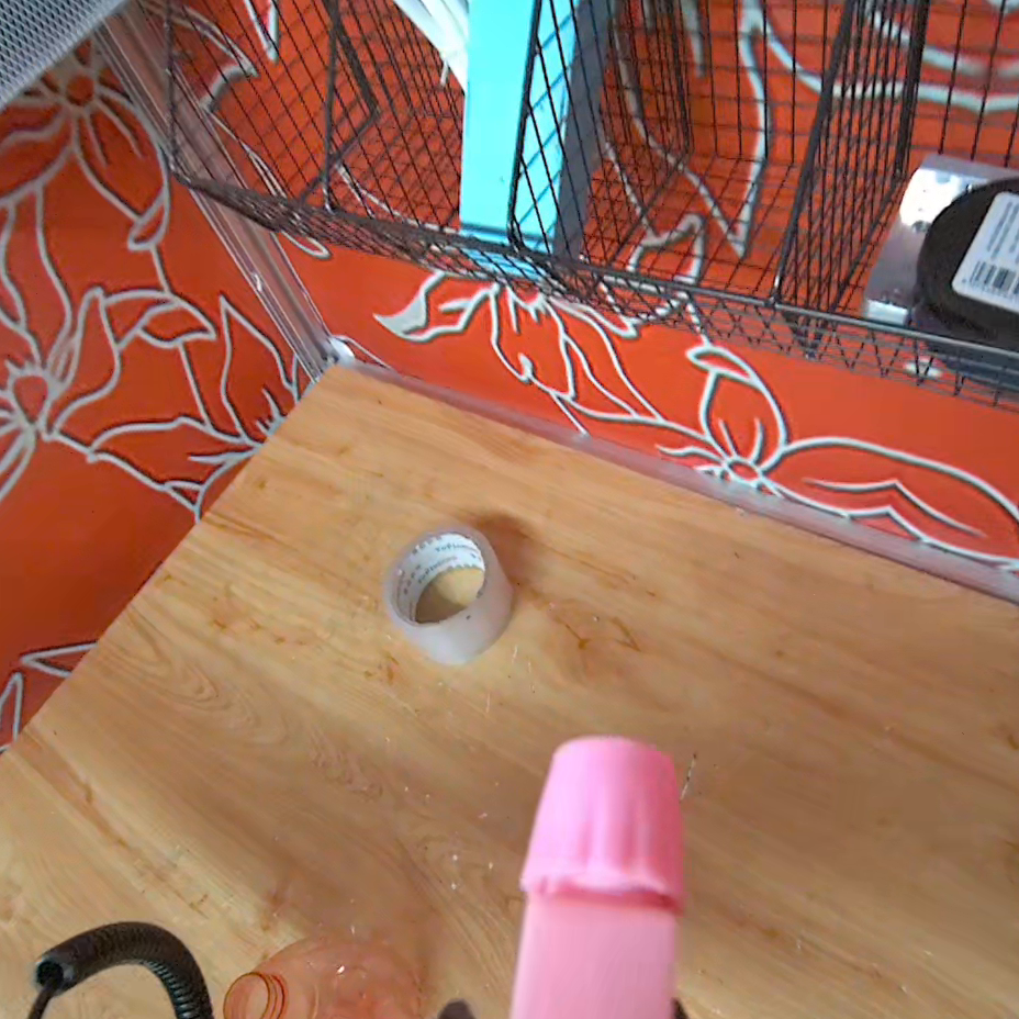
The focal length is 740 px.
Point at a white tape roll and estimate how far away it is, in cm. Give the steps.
Position in the image: (450, 639)
Opposite edges: (408, 549), (497, 637)
Size in pixels = √((497 - 408)² + (637 - 549)²) = 125 px
Actual size ≈ 10.4 cm
Depth = focal length × actual size / size in pixels = 740 × 10.4 / 125 = 61.6 cm
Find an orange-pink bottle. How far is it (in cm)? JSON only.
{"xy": [326, 977], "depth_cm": 47.6}
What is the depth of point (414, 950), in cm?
48.8
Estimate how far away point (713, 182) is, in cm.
42.3
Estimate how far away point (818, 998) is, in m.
0.421
